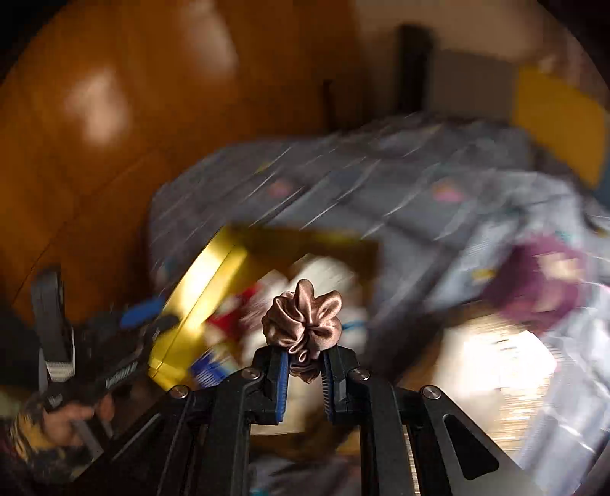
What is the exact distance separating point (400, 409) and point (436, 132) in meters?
0.705

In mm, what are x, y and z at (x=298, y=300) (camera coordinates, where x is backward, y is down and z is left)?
(-101, 15, 2)

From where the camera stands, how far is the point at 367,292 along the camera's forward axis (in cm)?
28.3

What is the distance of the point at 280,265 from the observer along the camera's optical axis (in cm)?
36.9

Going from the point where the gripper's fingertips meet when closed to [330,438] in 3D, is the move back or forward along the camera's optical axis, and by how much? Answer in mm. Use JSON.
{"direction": "forward", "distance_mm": 48}

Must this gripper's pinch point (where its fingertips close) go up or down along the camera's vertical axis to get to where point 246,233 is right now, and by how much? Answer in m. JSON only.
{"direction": "up", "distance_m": 0.094}

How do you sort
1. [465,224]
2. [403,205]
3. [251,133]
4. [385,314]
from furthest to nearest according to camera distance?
[251,133]
[403,205]
[465,224]
[385,314]

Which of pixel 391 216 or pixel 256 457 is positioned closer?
pixel 256 457

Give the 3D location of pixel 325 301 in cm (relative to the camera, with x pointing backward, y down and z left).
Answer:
(-10.1, 1.6, -1.0)

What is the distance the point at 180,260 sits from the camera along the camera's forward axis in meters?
0.445

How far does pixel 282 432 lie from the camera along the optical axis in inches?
6.87

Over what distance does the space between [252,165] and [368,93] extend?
992mm

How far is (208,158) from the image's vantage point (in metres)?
0.794

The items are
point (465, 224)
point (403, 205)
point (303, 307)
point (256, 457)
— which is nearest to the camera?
point (303, 307)

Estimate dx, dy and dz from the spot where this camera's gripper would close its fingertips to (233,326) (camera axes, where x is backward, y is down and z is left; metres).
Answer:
(-0.147, 0.038, 0.088)

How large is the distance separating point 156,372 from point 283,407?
12.00 inches

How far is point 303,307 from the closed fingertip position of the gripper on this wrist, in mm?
37

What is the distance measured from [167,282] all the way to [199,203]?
0.883 feet

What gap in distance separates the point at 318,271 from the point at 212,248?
0.195 metres

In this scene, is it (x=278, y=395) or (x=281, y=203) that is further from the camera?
(x=281, y=203)

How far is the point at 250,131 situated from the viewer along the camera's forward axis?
2.830 ft

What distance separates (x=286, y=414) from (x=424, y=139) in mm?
672

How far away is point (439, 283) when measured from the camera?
272 millimetres

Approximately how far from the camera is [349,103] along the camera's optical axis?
105.2 centimetres

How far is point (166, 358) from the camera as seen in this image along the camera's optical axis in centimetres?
29.6

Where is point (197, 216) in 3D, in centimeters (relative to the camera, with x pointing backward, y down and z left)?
(-53.8, -12.4, 26.5)

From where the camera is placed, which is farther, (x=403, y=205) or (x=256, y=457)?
(x=403, y=205)
